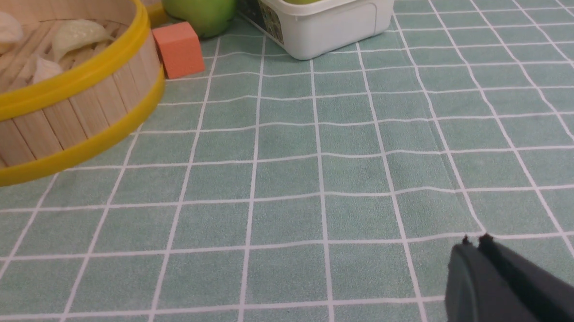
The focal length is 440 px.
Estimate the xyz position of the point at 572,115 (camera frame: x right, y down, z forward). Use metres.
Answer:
(0.221, -0.035, 0.336)

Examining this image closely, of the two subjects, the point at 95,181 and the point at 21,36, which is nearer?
the point at 95,181

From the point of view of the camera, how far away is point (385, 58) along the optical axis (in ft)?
1.38

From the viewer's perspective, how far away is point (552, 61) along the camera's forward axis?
39.4 centimetres

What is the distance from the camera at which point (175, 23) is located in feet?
1.38

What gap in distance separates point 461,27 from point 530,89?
0.12 metres

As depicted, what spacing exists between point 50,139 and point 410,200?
0.25m

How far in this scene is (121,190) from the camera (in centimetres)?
31.0

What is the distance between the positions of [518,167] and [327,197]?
134 mm

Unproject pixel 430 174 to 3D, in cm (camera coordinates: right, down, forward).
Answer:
(9.9, 0.9, 29.9)

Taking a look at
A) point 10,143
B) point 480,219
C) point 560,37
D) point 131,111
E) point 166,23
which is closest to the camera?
point 480,219

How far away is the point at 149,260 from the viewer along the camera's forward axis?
0.26 metres

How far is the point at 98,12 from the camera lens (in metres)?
0.45

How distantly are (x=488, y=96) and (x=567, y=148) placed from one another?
0.08 metres

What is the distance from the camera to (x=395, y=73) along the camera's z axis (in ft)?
1.31

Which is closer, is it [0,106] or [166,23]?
[0,106]

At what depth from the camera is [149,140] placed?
34.9cm

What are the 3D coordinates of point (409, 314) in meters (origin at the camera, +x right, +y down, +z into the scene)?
(0.064, 0.080, 0.226)

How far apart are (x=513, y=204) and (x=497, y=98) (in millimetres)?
119

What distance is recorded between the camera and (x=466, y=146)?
1.044 feet

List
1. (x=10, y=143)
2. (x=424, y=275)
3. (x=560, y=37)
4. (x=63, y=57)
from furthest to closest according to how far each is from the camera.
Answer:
1. (x=560, y=37)
2. (x=63, y=57)
3. (x=10, y=143)
4. (x=424, y=275)

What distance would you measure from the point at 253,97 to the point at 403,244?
0.623 feet

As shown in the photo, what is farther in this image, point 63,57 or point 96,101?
point 63,57
